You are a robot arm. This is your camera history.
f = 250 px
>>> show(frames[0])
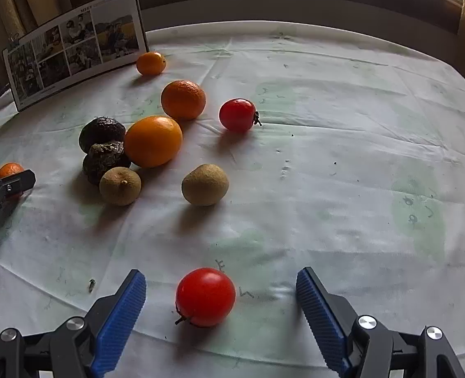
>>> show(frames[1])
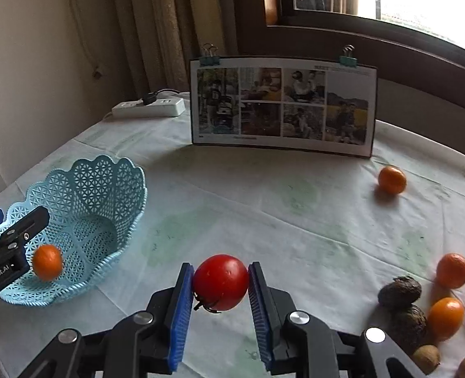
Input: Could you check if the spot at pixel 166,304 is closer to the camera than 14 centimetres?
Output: yes
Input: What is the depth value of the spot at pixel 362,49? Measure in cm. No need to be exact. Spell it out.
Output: fifty-seven centimetres
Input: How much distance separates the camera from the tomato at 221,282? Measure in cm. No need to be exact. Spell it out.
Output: ten centimetres
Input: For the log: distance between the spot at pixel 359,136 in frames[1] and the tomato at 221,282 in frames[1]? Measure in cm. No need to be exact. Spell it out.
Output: thirty-four centimetres
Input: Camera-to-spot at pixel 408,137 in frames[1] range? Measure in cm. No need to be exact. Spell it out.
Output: thirty-seven centimetres
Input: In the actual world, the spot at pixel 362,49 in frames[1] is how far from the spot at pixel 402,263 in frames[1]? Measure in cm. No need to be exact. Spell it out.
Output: sixty-three centimetres
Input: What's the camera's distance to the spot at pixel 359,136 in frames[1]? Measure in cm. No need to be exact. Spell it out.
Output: thirty-five centimetres
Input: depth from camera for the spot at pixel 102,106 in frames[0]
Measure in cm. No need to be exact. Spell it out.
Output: twenty-eight centimetres
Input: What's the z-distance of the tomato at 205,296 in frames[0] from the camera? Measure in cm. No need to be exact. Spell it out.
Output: ten centimetres
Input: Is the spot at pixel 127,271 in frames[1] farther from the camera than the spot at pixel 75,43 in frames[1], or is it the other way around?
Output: the spot at pixel 75,43 in frames[1]
